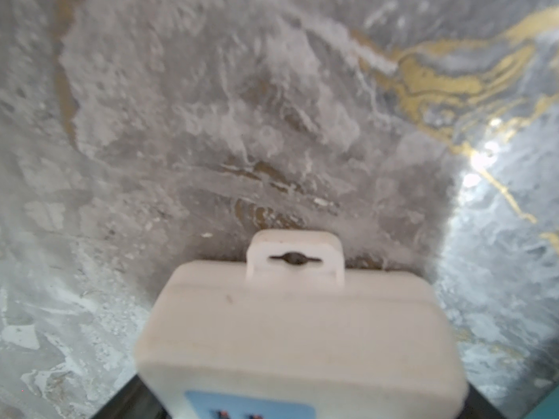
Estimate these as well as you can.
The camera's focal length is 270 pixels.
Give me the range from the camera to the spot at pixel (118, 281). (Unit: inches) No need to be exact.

4 in

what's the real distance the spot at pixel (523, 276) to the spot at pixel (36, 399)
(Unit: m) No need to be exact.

0.33 m

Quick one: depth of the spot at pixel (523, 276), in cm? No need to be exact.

7 cm

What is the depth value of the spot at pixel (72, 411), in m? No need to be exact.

0.23 m

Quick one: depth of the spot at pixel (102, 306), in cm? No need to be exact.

12 cm

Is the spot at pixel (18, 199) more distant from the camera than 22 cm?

nope

